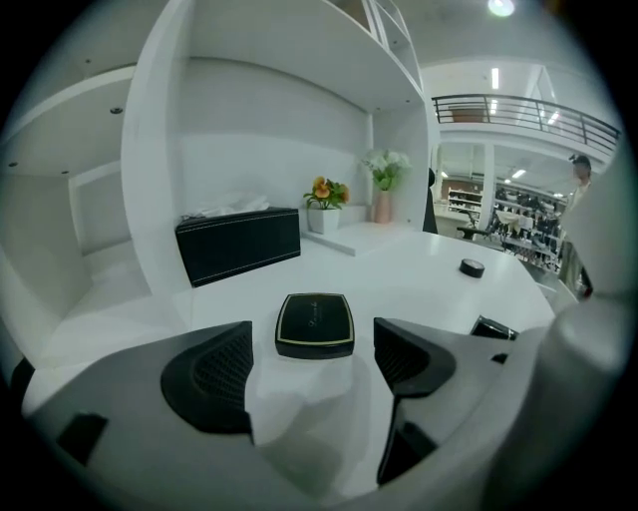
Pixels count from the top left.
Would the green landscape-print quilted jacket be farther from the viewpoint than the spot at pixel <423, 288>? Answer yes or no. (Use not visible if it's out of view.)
not visible
